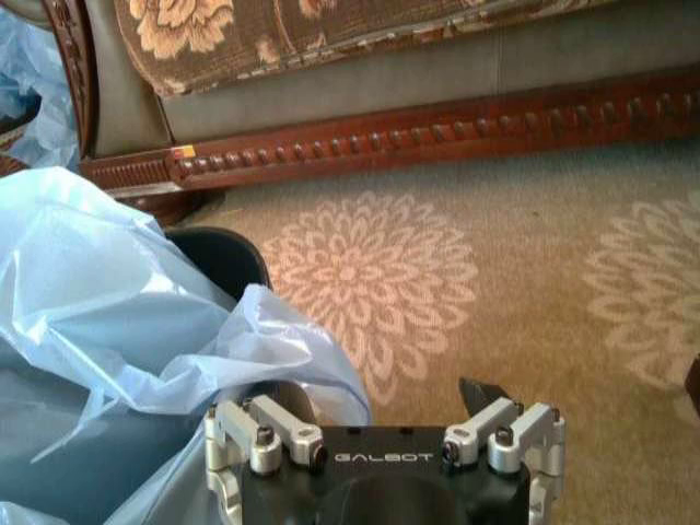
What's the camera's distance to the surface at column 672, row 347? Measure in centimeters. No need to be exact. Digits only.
44
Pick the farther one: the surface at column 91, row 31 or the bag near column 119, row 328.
surface at column 91, row 31
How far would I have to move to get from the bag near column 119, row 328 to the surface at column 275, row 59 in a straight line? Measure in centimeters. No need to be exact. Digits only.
46
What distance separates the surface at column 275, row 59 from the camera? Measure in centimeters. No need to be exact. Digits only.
58
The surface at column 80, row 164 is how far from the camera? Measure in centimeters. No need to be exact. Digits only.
84
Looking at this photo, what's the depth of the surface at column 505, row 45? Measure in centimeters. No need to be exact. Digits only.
58
